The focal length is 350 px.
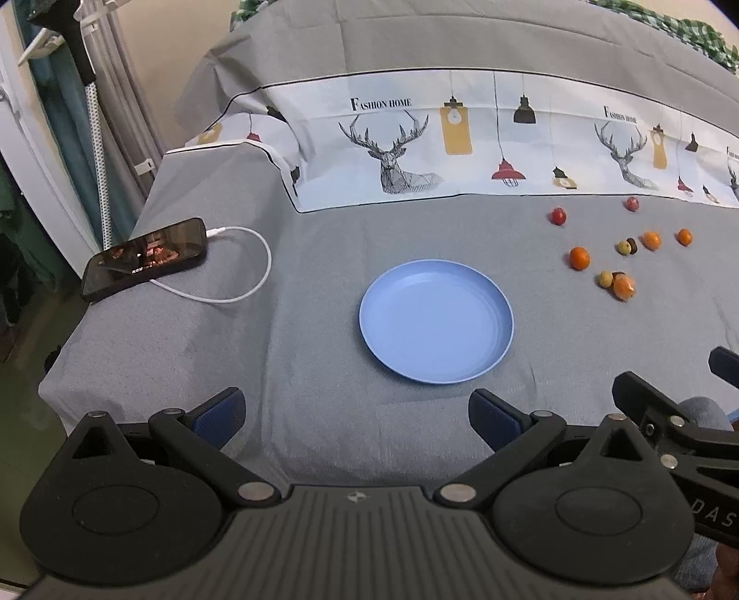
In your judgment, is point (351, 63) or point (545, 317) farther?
point (351, 63)

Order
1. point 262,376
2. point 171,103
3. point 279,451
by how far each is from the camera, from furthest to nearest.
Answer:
point 171,103
point 262,376
point 279,451

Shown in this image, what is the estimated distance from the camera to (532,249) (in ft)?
1.70

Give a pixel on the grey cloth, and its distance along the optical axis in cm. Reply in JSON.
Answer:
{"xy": [300, 351], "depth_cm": 43.0}

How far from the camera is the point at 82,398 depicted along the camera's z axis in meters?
0.22

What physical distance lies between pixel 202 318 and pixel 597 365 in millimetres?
471

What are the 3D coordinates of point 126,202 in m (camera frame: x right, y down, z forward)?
(-0.638, -0.263, 0.718)

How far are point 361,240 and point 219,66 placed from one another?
0.52 metres

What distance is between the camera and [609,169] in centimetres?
64.3

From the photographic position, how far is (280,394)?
391 millimetres

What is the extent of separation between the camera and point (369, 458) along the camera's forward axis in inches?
13.34

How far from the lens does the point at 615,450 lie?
0.07 meters

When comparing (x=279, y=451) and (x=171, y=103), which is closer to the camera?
(x=279, y=451)

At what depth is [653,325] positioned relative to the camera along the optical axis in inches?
15.50

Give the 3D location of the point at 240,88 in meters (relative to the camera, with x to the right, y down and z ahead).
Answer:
(-0.271, -0.457, 0.597)

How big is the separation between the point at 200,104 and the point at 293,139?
0.27 metres

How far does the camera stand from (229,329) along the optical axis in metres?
0.34

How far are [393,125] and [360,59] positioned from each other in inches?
6.37
